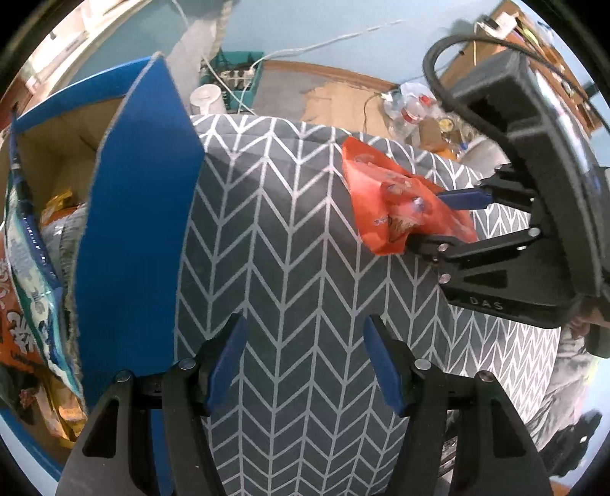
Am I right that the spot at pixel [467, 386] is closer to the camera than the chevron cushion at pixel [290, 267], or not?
yep
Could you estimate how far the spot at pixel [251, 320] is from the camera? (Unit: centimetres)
18.1 centimetres
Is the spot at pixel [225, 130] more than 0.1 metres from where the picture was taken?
yep
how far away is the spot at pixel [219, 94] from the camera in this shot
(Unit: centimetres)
67.9 centimetres
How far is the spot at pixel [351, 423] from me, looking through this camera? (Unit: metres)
0.178 metres
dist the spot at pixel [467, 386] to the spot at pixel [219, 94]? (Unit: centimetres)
97.8 centimetres
